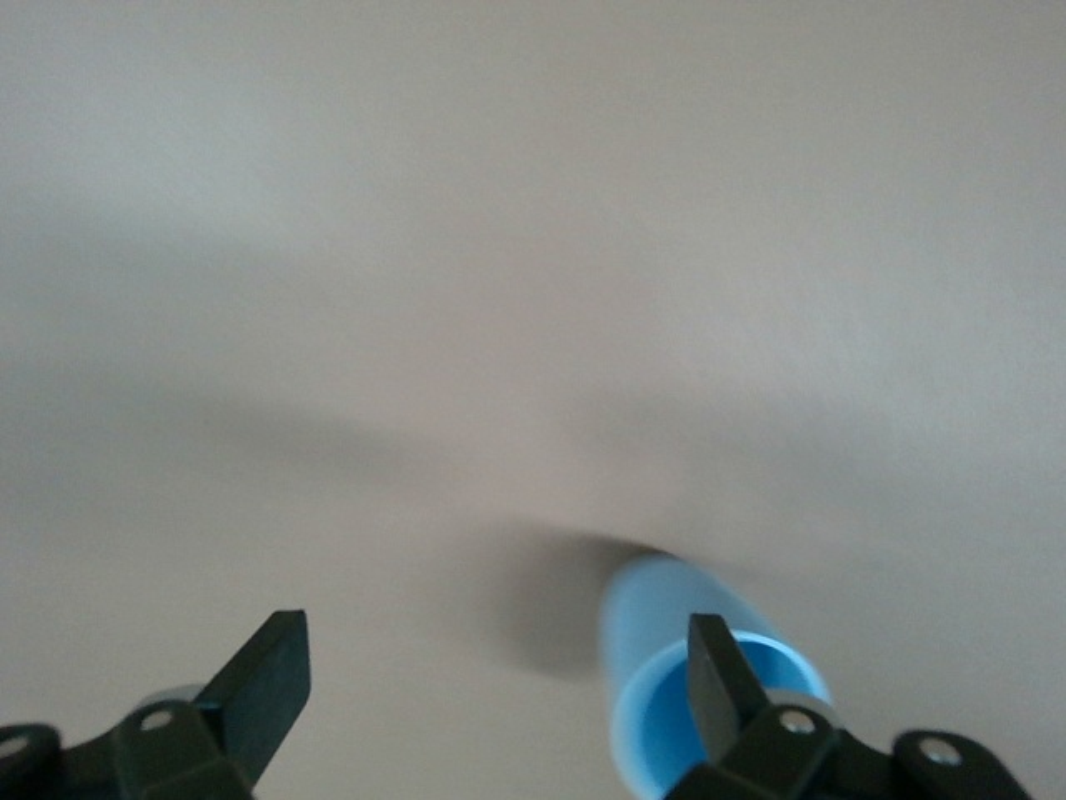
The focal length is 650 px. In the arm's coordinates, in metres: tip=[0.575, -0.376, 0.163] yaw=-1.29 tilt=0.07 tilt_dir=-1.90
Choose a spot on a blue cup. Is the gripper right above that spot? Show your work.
Blue cup: at (653, 595)
Where the gripper would land: (499, 494)
Offset right in the image ≈ 0.066 m
Offset up in the image ≈ -0.037 m
Image right, in the arm's axes = (cos(yaw), sin(yaw)) = (cos(-1.29), sin(-1.29)) = (0.277, -0.961)
Image up, in the arm's axes = (-sin(yaw), cos(yaw)) = (0.961, 0.277)
Move = offset right × image right + offset up × image up = 0.066 × (0.277, -0.961) + (-0.037) × (0.961, 0.277) = (-0.017, -0.074) m
Goal = tip + move = (0.575, -0.376) + (-0.017, -0.074) = (0.558, -0.450) m
Distance to move = √((-0.017)² + (-0.074)²) = 0.076 m
Lined up (within 0.02 m)? 0.076 ≥ 0.02, so no
